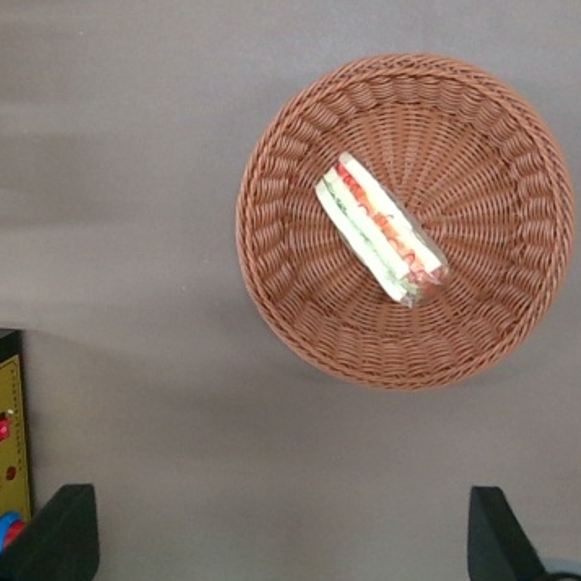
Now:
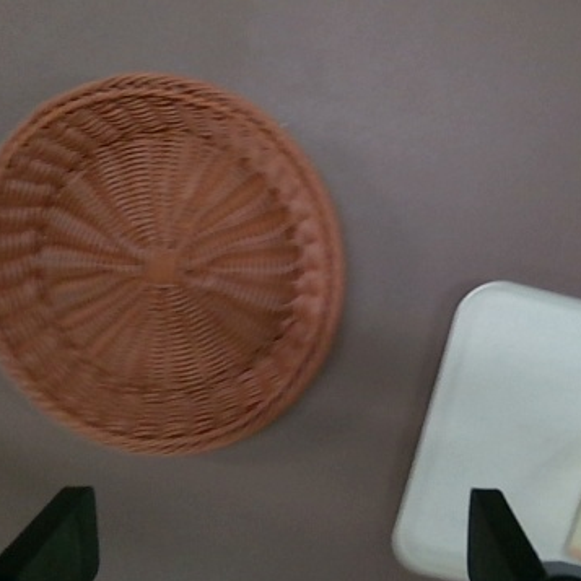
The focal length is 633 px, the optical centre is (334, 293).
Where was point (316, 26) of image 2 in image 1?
out of view
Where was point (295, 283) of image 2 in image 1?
[519, 213]
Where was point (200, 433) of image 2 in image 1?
[468, 360]
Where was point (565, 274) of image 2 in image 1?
out of view
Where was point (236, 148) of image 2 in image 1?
[444, 107]
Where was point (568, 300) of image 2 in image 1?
out of view
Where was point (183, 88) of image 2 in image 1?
[404, 63]
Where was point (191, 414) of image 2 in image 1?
[451, 347]
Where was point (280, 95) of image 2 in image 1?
[470, 49]
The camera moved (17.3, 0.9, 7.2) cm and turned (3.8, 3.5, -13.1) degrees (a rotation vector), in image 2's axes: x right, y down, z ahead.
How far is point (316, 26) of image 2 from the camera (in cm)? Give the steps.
Same point in image 1: out of view, so can't triangulate
Depth by eye ≈ 50.3 cm
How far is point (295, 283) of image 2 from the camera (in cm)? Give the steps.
Same point in image 1: (519, 213)
Lens distortion: small
With the camera's turn undone = (519, 213) rotated by (-3.8, -3.5, 13.1) degrees = (486, 295)
Disparity in x = 486 − 295 = 191 px
Pixels from centre = 486 − 334 = 152 px
Depth = (focal length × move right − pixels from centre × move ahead) / disparity = (633 × 17.3 − 152 × 7.2) / 191 = (10950.9 − 1094.4) / 191 = 9856.5 / 191 = 51.6 cm
